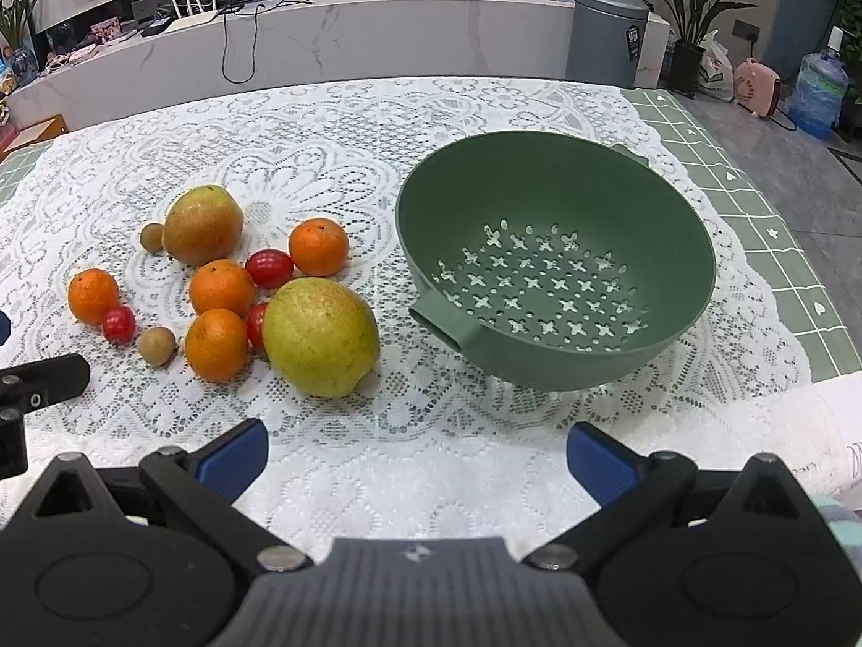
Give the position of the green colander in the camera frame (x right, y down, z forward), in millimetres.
(109, -40, 348)
